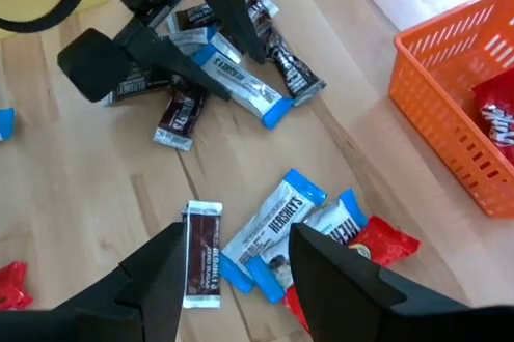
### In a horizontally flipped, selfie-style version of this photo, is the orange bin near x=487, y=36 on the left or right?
left

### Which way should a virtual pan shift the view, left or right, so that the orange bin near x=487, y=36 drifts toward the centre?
right

